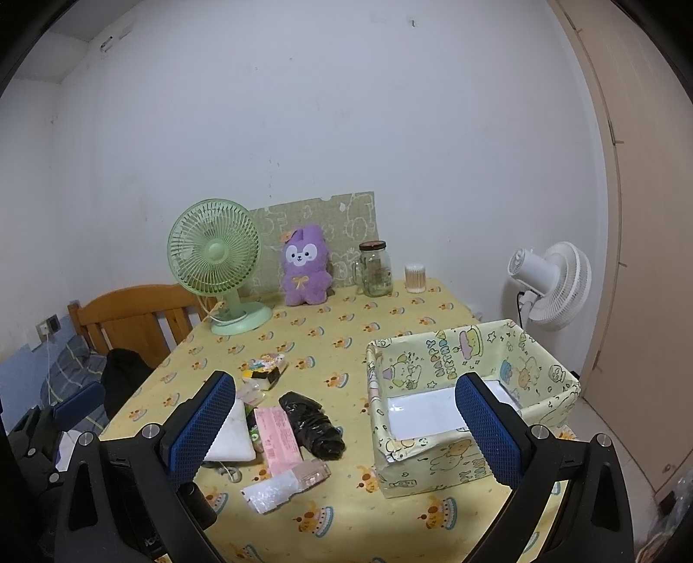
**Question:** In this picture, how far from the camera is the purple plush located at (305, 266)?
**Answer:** About 69.6 cm from the camera.

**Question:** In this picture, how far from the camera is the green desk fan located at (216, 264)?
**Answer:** About 50.9 cm from the camera.

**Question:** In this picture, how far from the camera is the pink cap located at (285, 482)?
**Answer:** About 21.7 cm from the camera.

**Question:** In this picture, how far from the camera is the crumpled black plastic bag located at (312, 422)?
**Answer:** About 28.3 cm from the camera.

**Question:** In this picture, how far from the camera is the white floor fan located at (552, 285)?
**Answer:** About 61.0 cm from the camera.

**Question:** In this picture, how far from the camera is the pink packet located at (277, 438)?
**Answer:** About 27.0 cm from the camera.

